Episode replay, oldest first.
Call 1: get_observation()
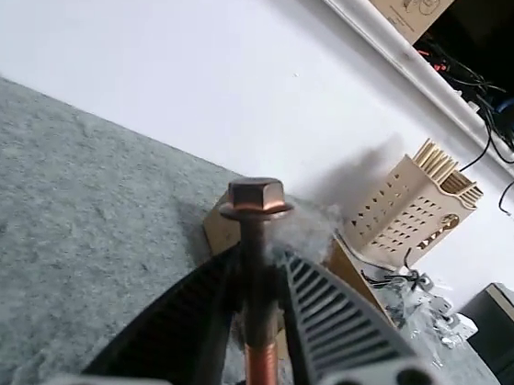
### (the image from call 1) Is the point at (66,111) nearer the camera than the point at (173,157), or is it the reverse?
the point at (66,111)

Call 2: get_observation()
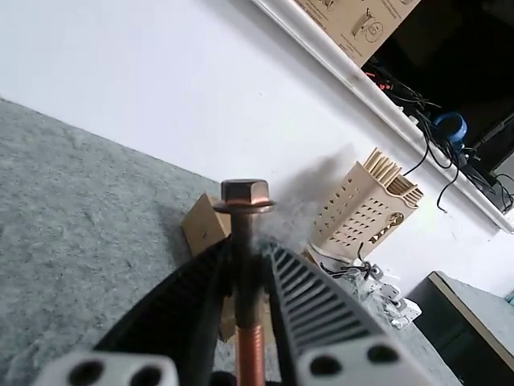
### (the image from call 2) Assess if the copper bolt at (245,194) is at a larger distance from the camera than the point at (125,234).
nope

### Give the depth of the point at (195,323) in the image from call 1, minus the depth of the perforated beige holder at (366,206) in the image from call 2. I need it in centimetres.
-45.9 cm

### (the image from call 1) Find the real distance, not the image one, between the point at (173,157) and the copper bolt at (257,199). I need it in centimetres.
38.1 cm

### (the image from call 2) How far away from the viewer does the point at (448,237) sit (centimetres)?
95.2 cm

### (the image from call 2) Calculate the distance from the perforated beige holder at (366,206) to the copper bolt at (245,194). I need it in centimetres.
48.1 cm

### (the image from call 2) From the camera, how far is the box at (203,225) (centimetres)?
37.2 cm

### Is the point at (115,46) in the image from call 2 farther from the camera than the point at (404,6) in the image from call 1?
nope

